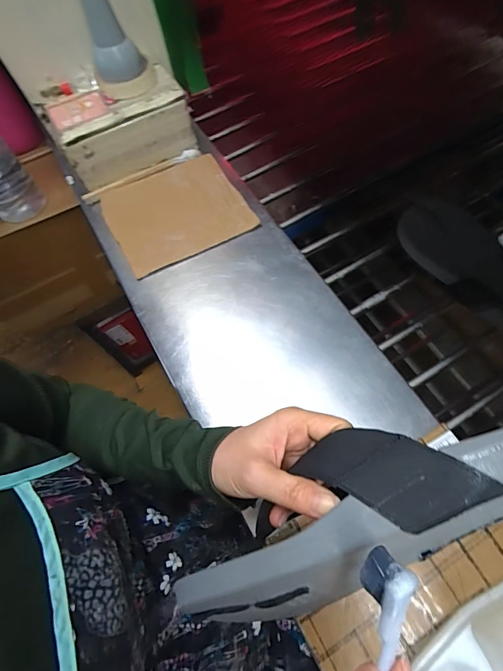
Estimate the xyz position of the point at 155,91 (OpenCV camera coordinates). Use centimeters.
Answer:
(-13.9, -36.1, 57.3)

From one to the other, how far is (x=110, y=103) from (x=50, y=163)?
0.286m

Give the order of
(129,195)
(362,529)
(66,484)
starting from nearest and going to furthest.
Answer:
1. (362,529)
2. (66,484)
3. (129,195)

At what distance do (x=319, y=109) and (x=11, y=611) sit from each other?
0.894 metres

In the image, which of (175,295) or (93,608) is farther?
(175,295)

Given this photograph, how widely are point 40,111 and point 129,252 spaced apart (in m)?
0.273

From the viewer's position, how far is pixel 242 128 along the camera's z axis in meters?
0.752

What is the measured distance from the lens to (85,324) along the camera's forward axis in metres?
1.023

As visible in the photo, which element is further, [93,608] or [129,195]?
[129,195]

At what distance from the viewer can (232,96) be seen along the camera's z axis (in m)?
0.780

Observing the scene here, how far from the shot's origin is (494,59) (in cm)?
75.3

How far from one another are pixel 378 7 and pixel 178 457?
1.034 metres

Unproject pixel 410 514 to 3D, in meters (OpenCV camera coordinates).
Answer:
(0.087, 0.097, 0.196)

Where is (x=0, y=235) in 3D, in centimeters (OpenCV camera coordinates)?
(-46.1, -18.5, 73.5)

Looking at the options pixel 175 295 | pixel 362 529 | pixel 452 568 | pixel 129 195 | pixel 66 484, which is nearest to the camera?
pixel 362 529

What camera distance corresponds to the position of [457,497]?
0.629 feet

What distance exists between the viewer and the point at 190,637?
1.145 ft

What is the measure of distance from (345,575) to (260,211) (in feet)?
1.607

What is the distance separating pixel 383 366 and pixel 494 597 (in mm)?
238

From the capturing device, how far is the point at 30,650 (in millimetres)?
185

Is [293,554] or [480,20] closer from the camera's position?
[293,554]

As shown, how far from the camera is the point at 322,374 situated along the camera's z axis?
1.460ft

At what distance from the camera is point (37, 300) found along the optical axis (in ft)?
2.839
